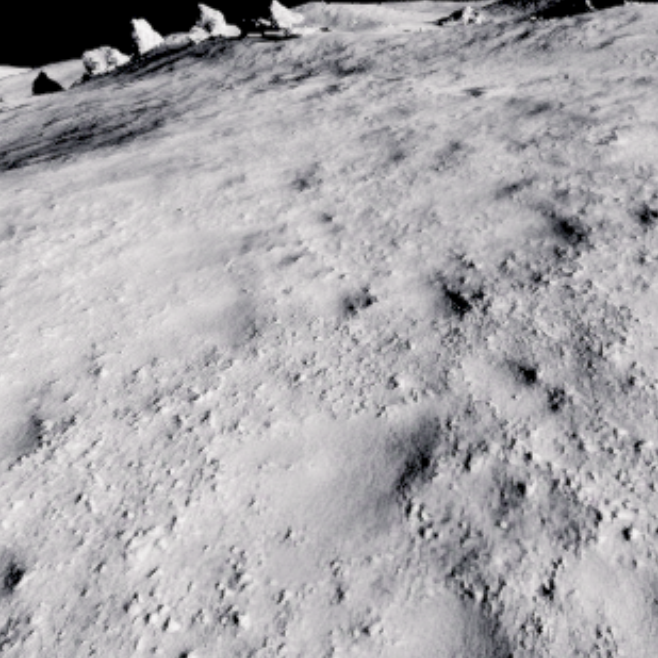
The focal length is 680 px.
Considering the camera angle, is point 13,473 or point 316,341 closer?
point 13,473

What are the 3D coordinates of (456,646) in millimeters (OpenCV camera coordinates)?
(713, 1729, 3945)

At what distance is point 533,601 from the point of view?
4.10 m

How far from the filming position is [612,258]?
7451mm

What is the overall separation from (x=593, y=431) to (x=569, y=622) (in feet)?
5.39

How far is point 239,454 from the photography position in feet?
17.6

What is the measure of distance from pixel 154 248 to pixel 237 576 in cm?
500

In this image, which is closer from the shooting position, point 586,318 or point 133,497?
point 133,497

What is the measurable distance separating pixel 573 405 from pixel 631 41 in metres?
20.9

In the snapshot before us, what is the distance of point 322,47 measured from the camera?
102ft

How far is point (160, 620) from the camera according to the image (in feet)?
14.1

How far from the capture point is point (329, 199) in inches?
384

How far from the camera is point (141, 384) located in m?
6.19

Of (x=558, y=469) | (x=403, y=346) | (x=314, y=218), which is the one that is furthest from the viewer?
(x=314, y=218)

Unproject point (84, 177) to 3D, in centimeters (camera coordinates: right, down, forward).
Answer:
(-392, -247, 1087)

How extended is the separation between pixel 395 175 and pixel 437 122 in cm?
391

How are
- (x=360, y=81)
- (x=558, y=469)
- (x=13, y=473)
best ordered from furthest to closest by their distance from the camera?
1. (x=360, y=81)
2. (x=13, y=473)
3. (x=558, y=469)

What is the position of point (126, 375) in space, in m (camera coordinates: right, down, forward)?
(-1.83, 0.39, 6.31)

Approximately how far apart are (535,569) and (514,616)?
0.35m

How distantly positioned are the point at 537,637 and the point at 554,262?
15.0 feet

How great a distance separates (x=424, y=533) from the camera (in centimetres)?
459

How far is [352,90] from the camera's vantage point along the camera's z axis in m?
19.5

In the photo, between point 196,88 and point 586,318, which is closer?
point 586,318
